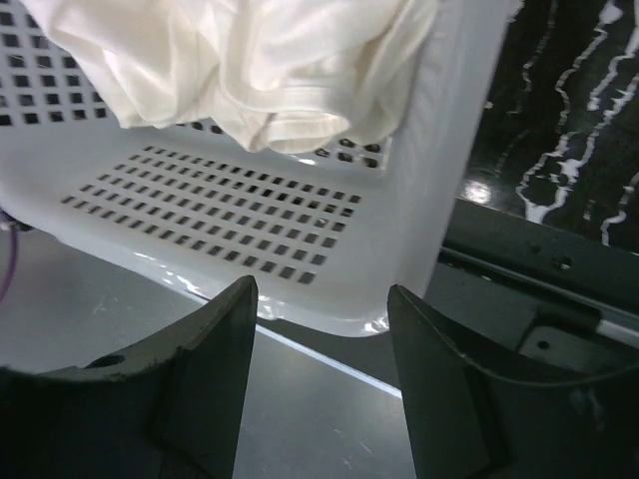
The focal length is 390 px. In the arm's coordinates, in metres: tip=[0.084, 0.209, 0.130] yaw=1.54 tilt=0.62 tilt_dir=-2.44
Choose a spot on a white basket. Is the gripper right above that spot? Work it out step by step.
White basket: at (337, 224)
Spot straight below the gripper: (364, 245)
Error right in the picture ≈ -0.021 m
Error up in the picture ≈ 0.002 m
Picture right, in the arm's axes = (cos(yaw), sin(yaw)) = (cos(1.54), sin(1.54)) = (0.031, 1.000)
Picture up, in the arm's axes = (-sin(yaw), cos(yaw)) = (-1.000, 0.031)
Move = error right × picture right + error up × picture up = -0.021 × (0.031, 1.000) + 0.002 × (-1.000, 0.031) = (-0.003, -0.021) m
New position = tip + move = (0.084, 0.209) + (-0.003, -0.021) = (0.081, 0.188) m
Length of the move = √((-0.003)² + (-0.021)²) = 0.021 m
Lined up (within 0.02 m)? 0.021 ≥ 0.02, so no
